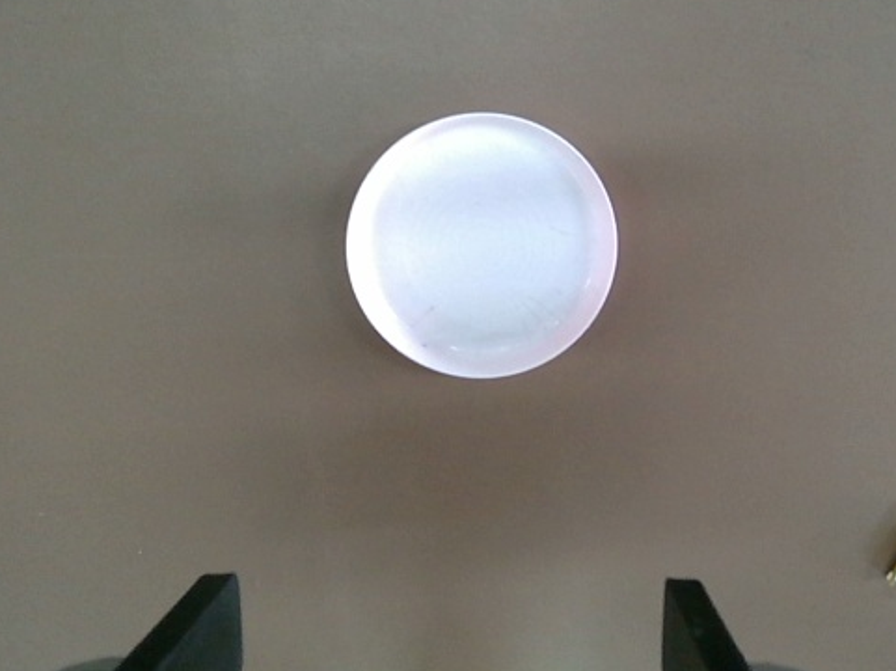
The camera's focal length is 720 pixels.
Euclidean distance to the small white plate at pixel 483,228 from fingertips (centimetres)	36
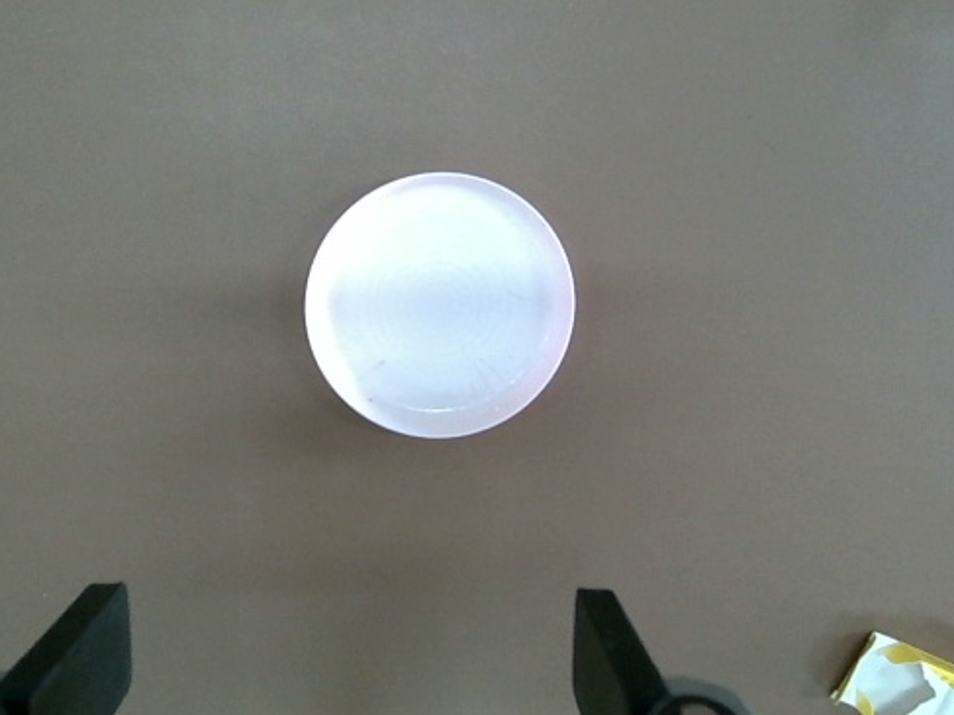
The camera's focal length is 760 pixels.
Euclidean distance to the small white plate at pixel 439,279 from fingertips (centimetres)	38
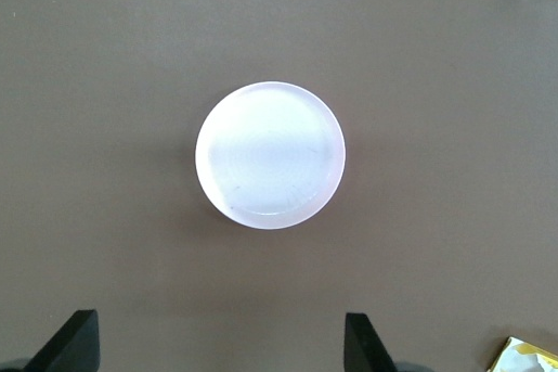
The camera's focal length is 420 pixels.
Euclidean distance to the small white plate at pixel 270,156 from fingertips (centimetres)	38
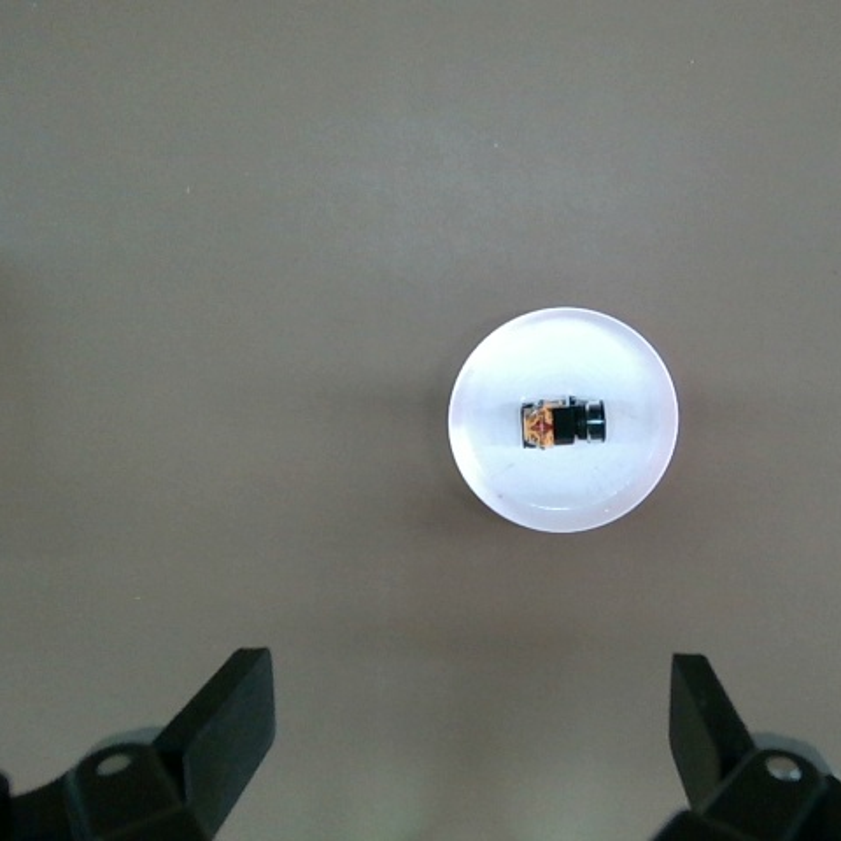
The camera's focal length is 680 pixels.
Euclidean distance to the small white plate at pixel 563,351 from fingertips (centimetres)	41
